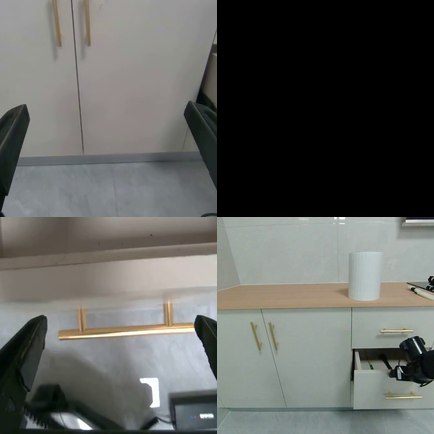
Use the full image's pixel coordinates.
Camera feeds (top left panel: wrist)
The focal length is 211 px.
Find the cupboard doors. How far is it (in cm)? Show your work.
Position in the image: (145, 71)
Edges: (78, 76), (201, 76)
Size in pixels = 201 - 78 = 123 px
True size ≈ 40.4 cm
Distance = focal length × true size / size in pixels = 211 × 40.4 / 123 = 69.3 cm
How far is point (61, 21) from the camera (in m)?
0.58
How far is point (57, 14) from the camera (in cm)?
55.7
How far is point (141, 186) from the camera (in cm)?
92.9
